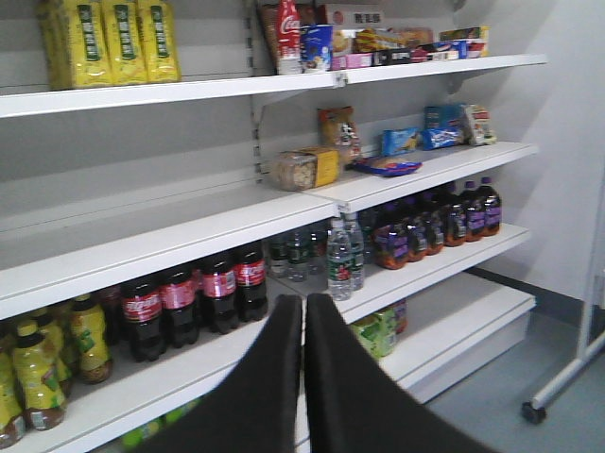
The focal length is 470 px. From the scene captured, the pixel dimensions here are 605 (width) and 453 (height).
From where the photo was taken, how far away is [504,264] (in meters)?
1.959

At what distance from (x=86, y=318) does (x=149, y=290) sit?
0.428ft

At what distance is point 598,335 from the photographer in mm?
1697

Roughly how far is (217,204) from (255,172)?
0.717ft

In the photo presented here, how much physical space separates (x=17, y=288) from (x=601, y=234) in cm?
141.6

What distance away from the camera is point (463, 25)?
1.767 meters

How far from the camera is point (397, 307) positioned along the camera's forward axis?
1.413m

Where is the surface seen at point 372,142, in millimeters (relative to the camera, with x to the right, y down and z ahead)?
(250, -237, 1605)

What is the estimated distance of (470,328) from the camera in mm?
1524

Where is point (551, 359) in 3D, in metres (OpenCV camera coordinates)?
(0.875, 0.513, 1.640)

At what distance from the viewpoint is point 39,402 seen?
0.833m

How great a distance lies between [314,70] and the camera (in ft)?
3.607

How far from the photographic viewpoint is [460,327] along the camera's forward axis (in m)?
1.532

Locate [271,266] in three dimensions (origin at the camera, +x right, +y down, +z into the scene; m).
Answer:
(-0.084, 0.164, 1.394)

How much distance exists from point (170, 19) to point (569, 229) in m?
1.559

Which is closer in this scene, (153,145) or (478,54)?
(153,145)

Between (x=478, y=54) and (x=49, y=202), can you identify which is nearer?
(x=49, y=202)

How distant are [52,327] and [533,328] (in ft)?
5.494

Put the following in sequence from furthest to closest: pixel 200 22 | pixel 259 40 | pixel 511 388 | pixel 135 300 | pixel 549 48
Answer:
pixel 549 48 > pixel 511 388 > pixel 259 40 > pixel 200 22 > pixel 135 300

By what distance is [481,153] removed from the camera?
4.932 feet

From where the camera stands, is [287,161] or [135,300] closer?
[135,300]

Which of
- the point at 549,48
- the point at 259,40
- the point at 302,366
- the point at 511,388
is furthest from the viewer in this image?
the point at 549,48

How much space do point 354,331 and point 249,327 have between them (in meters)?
0.306
